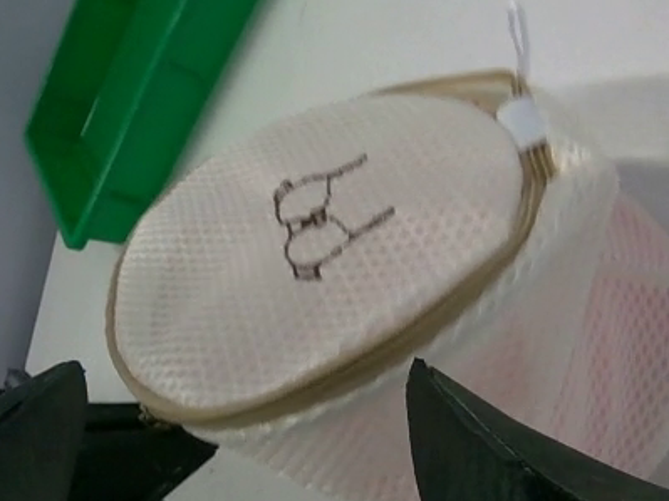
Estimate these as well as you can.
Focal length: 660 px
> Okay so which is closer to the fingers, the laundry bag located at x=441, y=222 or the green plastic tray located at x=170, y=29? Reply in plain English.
I'd say the laundry bag.
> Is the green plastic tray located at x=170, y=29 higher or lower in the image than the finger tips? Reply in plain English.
The green plastic tray located at x=170, y=29 is higher in the image.
